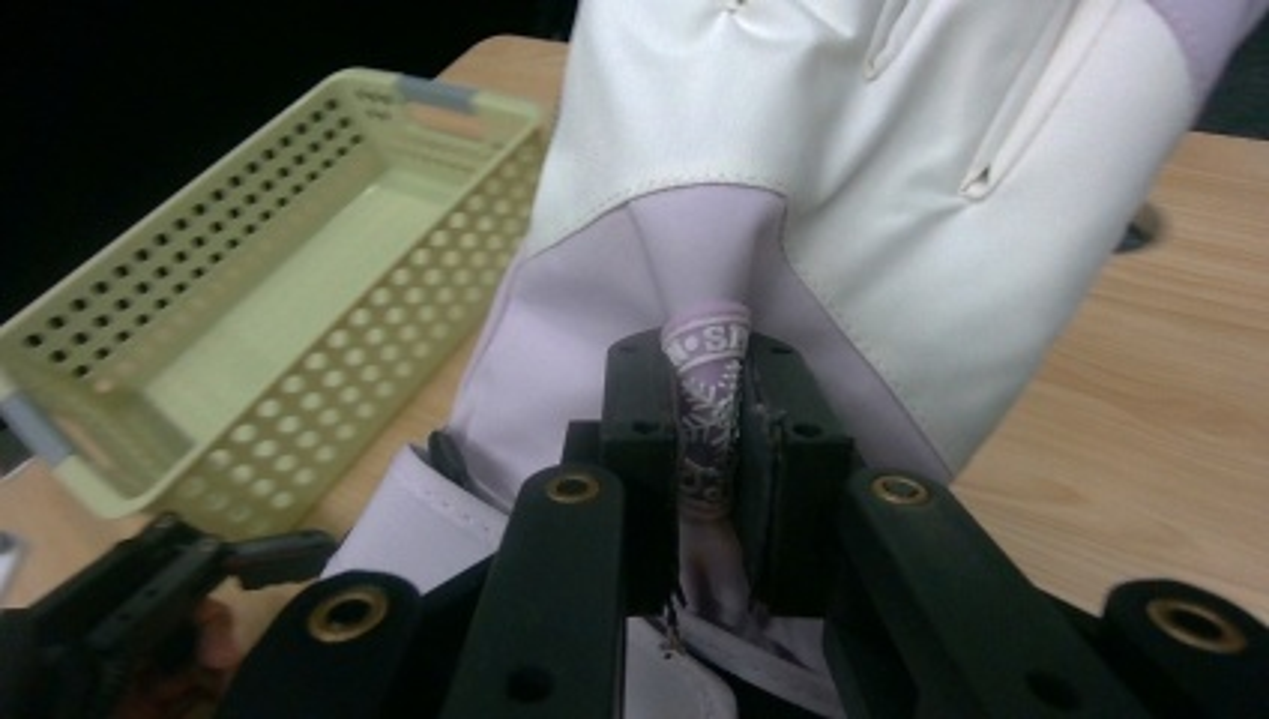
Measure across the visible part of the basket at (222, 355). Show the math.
Real span ≈ 29.1 cm
Edges: (68, 486), (544, 122)
Span in pixels = √((544 − 68)² + (486 − 122)²) = 599 px
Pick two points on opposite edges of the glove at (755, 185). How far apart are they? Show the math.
Real span ≈ 9.9 cm
Edges: (566, 69), (1040, 362)
Span in pixels = √((1040 − 566)² + (362 − 69)²) = 557 px
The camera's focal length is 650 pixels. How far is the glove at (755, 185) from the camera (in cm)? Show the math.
Depth = focal length × real span / span in pixels = 650 × 9.9 / 557 = 11.6 cm
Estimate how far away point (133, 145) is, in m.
0.580
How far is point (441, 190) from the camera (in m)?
0.492
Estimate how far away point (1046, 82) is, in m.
0.123
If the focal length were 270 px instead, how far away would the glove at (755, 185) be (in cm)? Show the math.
Depth = focal length × real span / span in pixels = 270 × 9.9 / 557 = 4.8 cm
